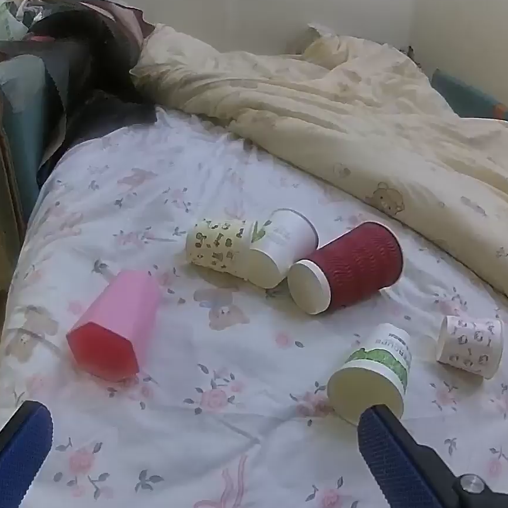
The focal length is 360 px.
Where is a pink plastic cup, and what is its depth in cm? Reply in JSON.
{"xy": [108, 340], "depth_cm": 28.0}
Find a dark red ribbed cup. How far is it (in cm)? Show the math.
Pixel: (363, 261)
Edge pixels: (329, 242), (363, 299)
Size in pixels = sqrt((363 - 329)^2 + (299 - 242)^2) = 66 px
Actual size ≈ 7.2 cm
Depth = focal length * actual size / size in pixels = 360 * 7.2 / 66 = 39.3 cm
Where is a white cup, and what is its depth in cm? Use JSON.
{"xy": [470, 345], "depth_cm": 30.6}
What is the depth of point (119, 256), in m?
0.410
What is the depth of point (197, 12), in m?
1.151
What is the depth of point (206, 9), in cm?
114.5
